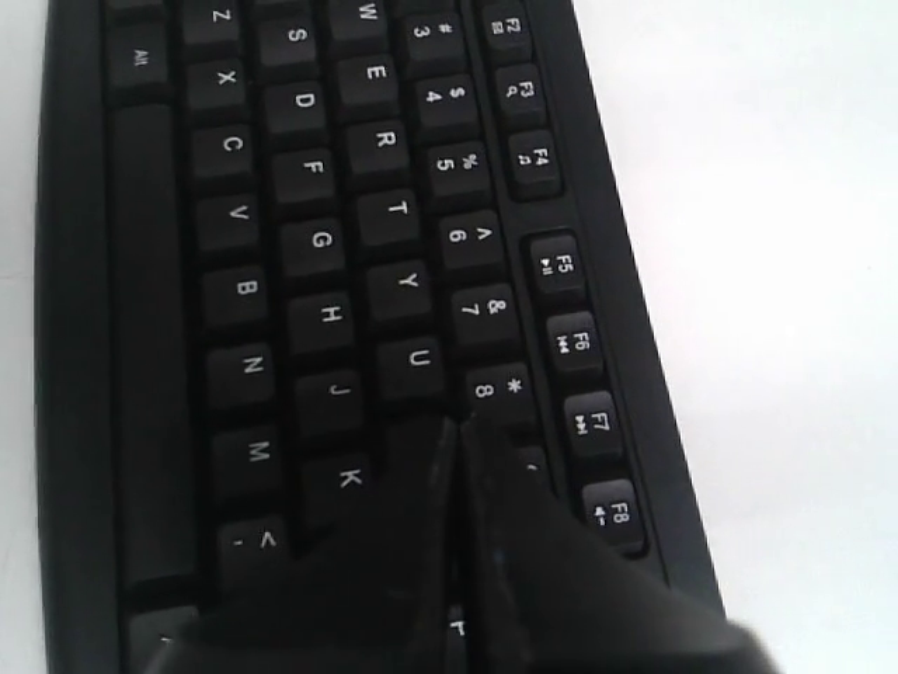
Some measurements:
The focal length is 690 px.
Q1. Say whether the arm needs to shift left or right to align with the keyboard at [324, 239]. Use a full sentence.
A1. To line up with the keyboard at [324, 239], the gripper must shift left.

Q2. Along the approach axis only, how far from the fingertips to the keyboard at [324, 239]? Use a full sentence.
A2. The keyboard at [324, 239] lies ahead of the gripper tips, along the gripper axis, by 0.062 m.

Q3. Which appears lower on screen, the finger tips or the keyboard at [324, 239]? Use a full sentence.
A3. The finger tips are lower in the image.

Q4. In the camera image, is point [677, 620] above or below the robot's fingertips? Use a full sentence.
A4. Point [677, 620] appears below the robot's fingertips in the camera image.

